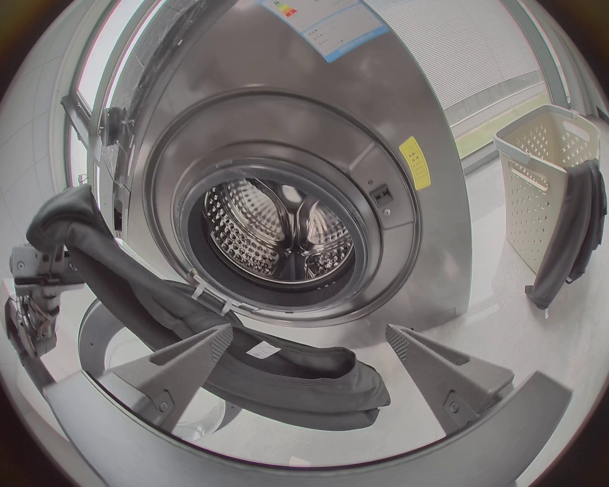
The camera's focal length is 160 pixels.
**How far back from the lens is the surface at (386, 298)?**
11.1 in

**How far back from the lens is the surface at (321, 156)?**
6.1 in

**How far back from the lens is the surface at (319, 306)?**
13.0 in

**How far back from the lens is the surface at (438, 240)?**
7.4 in

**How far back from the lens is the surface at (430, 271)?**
8.9 in

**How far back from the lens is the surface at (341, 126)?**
5.1 in

